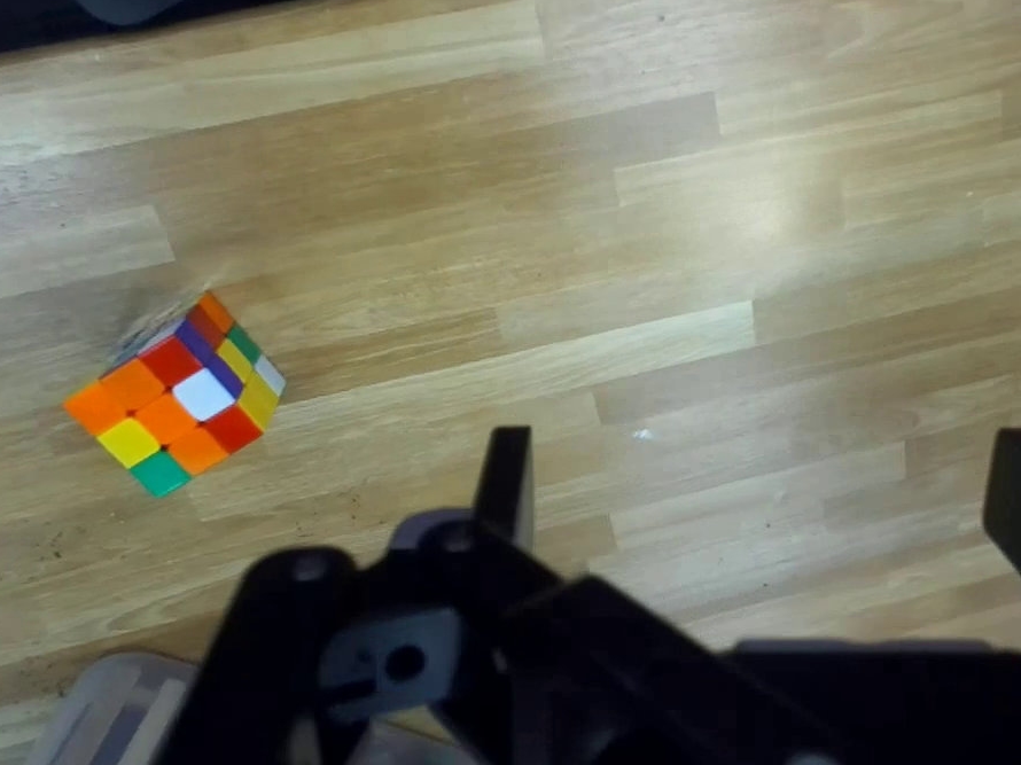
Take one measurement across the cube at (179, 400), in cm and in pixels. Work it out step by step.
Real span: about 7.5 cm
Edge pixels: (114, 456), (251, 339)
Apparent span = sqrt((251 - 114)^2 + (456 - 339)^2) = 180 px
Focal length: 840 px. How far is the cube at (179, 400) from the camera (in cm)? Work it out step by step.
Distance = focal length * real span / apparent span = 840 * 7.5 / 180 = 35.0 cm
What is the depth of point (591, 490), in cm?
47.1
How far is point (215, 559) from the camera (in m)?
0.448
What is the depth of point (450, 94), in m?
0.376
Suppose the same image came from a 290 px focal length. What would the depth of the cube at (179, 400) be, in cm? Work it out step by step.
Distance = focal length * real span / apparent span = 290 * 7.5 / 180 = 12.1 cm
